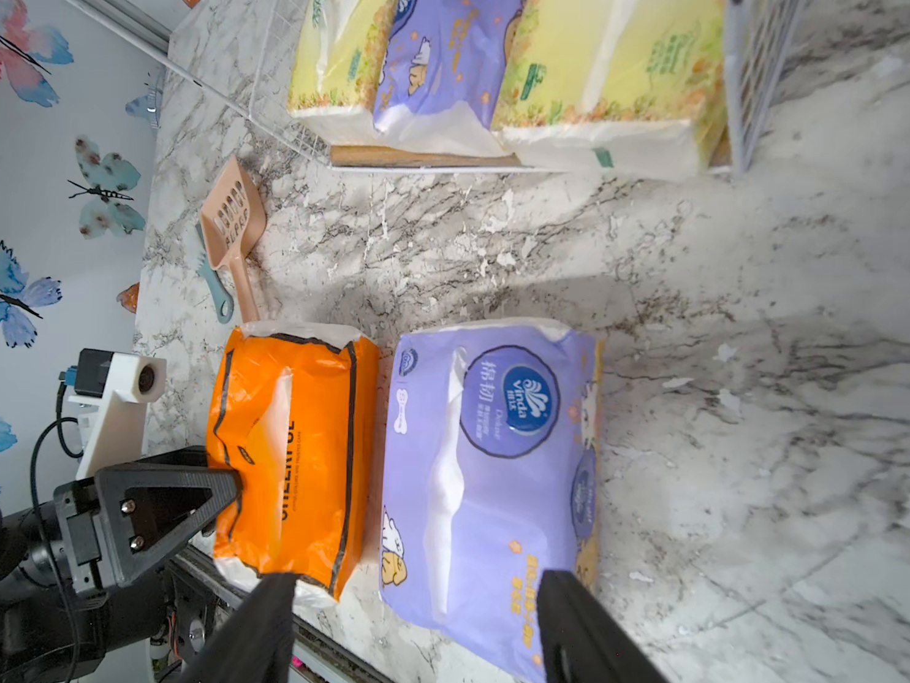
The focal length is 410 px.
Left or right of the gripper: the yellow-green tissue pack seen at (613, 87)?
Right
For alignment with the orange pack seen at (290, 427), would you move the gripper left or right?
Left
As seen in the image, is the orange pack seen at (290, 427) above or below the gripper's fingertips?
Above
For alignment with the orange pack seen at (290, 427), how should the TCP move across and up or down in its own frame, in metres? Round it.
Left 0.07 metres / down 0.05 metres
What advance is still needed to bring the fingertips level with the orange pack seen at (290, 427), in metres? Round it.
0.14 metres
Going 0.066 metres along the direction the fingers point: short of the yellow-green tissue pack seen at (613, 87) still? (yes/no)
Yes
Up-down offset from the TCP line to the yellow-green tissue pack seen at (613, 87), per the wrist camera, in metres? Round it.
Up 0.11 metres
